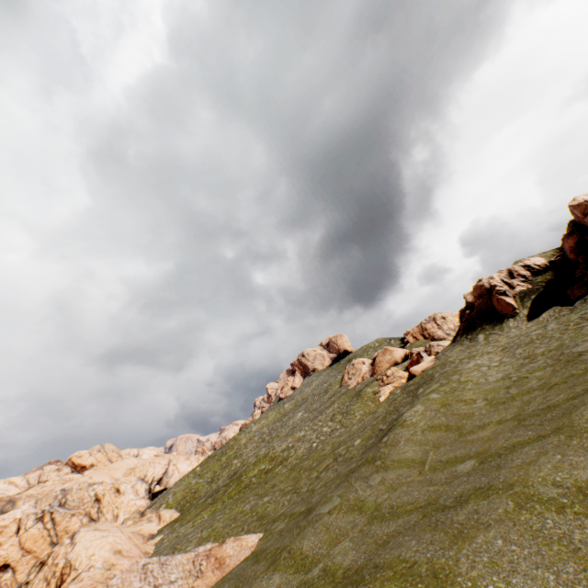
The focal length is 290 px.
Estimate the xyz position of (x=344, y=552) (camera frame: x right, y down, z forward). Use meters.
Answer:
(1.57, 8.11, 9.22)

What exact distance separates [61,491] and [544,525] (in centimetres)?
8480

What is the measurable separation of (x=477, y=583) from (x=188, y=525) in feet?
140

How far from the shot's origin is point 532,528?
541cm

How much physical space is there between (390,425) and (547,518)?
1684 centimetres

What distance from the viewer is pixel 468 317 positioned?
34.8 m

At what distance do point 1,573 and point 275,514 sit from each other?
64162 mm

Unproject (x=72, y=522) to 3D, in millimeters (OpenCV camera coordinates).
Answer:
(-43253, 44507, 57312)

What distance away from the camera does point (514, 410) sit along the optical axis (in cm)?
1324

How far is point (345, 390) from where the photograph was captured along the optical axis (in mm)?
72562

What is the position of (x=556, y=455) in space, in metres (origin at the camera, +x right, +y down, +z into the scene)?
(6.40, 3.94, 7.18)

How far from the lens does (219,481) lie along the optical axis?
62.4 metres

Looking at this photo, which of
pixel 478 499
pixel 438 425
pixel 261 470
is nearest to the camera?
pixel 478 499

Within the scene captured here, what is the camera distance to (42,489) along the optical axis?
227ft

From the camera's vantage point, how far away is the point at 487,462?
954 cm

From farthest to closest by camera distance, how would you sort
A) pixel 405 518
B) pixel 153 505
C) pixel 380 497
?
pixel 153 505
pixel 380 497
pixel 405 518

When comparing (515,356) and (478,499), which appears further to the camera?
(515,356)

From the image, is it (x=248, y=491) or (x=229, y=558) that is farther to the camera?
(x=248, y=491)

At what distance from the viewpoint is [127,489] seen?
70312 millimetres

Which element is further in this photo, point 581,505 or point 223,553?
point 223,553

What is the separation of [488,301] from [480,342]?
18.0 ft

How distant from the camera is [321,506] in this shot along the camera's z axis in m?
14.1

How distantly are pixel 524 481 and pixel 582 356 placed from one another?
1168 cm
